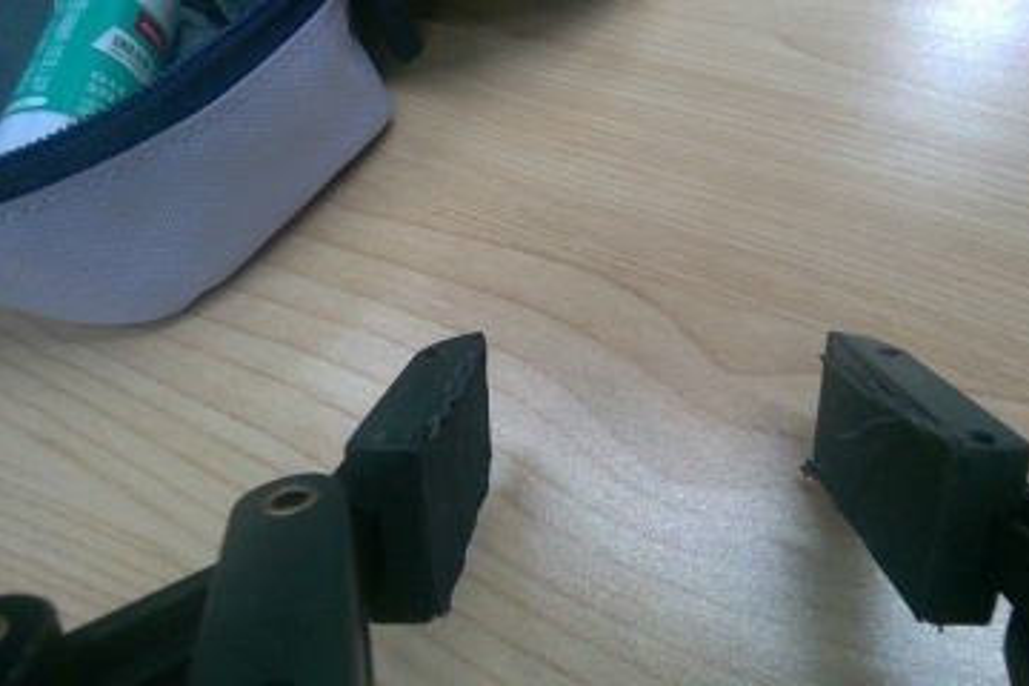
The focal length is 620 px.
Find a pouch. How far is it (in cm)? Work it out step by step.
Pixel: (147, 195)
Edge pixels: (137, 92), (239, 264)
Size in the image = √((239 - 137)² + (264 - 92)²) = 200 px
Physical size ≈ 3.9 cm
Distance = focal length · physical size / size in the image = 620 · 3.9 / 200 = 12.1 cm
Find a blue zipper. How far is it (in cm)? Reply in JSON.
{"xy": [212, 70], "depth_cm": 11.8}
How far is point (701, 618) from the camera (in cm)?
9.9
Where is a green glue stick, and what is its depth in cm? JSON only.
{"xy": [104, 47], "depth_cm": 15.1}
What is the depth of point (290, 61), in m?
0.129
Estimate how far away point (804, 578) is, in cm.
10.0
